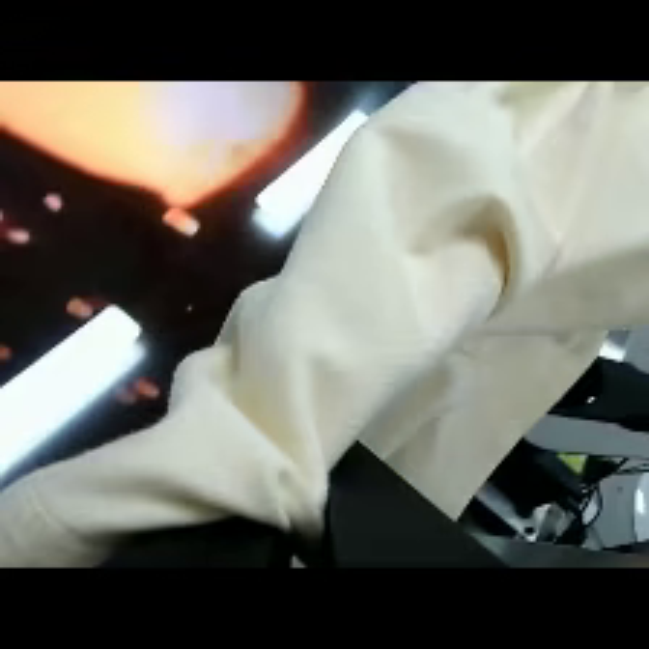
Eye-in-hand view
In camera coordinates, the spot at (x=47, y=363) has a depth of 22.8 inches.
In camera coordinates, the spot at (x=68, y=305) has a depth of 23.9 inches.
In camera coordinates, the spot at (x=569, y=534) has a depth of 28.5 inches.
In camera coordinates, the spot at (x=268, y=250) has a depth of 28.5 inches.
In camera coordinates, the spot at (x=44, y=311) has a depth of 23.4 inches.
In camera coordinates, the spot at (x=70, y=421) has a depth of 22.3 inches.
